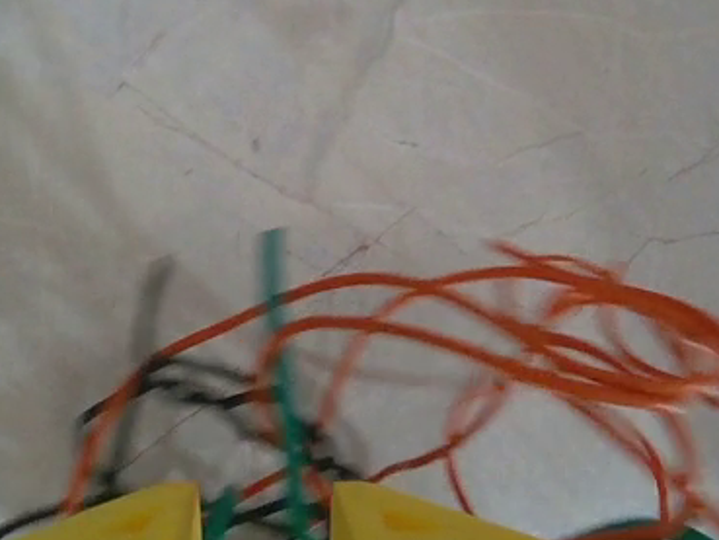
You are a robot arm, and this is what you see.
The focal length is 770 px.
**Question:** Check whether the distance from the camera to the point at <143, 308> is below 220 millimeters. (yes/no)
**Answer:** yes

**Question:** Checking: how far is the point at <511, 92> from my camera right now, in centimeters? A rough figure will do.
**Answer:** 17 centimeters

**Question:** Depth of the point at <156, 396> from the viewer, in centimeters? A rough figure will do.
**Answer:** 14 centimeters

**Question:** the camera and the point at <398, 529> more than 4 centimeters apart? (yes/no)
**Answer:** yes

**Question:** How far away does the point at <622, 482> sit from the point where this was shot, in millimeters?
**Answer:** 210 millimeters

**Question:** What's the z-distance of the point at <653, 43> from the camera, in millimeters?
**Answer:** 189 millimeters

